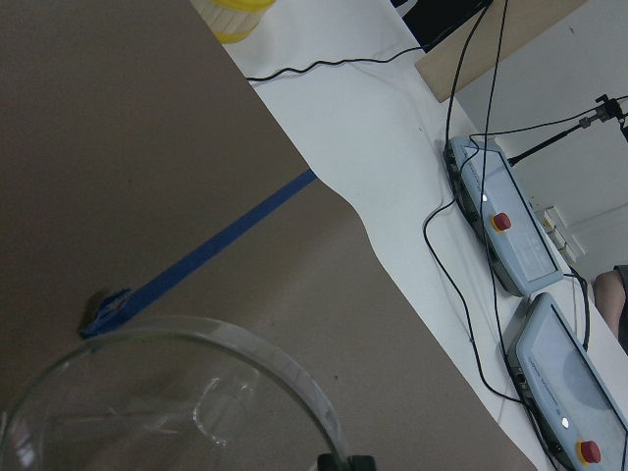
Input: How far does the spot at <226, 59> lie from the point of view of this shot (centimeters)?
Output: 36
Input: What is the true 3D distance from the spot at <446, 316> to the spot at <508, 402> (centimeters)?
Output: 15
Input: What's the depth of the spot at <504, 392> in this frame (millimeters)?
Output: 633
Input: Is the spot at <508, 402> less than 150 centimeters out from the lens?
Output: yes
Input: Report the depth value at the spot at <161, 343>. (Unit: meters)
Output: 0.23
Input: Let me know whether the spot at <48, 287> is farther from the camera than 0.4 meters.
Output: no
